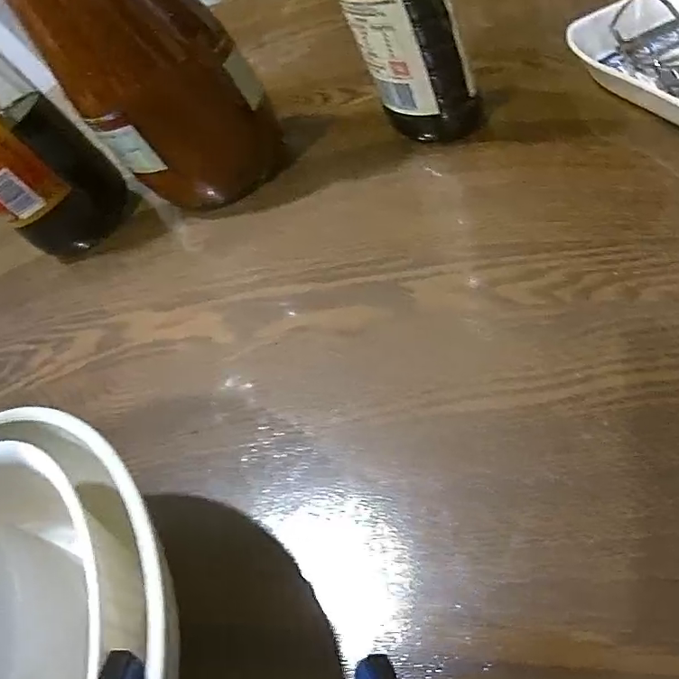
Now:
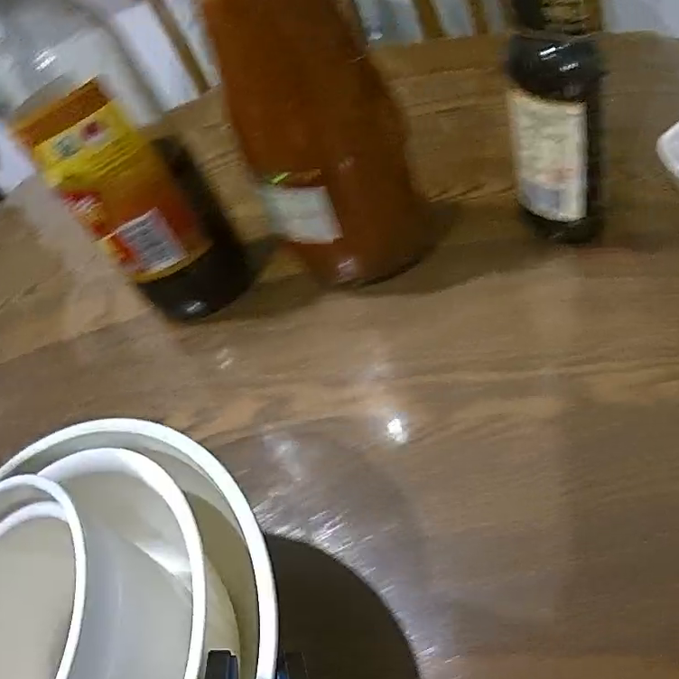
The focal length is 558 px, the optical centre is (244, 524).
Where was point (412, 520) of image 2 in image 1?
[204, 439]
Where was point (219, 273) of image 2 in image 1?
[92, 210]
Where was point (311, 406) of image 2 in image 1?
[145, 331]
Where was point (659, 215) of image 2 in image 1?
[562, 105]
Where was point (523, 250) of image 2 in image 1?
[387, 153]
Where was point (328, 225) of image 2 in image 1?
[149, 158]
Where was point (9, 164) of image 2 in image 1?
hidden
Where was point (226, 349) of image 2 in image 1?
[94, 282]
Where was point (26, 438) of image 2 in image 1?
out of view
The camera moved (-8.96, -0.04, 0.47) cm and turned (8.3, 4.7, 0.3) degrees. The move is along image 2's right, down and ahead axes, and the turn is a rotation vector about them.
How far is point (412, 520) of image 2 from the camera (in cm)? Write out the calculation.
Match in image 1: (204, 439)
Lens distortion: small
Without the rotation = (204, 439) rotated by (-8.3, -4.7, -0.3) degrees = (158, 520)
Disparity in x = 158 − 412 = -254 px
Pixels from centre = 158 − 244 = -86 px
Depth = (focal length × move right − pixels from centre × move ahead) / disparity = (558 × (-8.96) − (-86) × 0.47) / (-254) = (-4999.68 − (-40.42)) / (-254) = -4959.26 / (-254) = 19.5 cm
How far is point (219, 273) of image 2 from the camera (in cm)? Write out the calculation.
Match in image 1: (92, 210)
Lens distortion: too large to triangulate
Estimated depth ≈ 25.6 cm
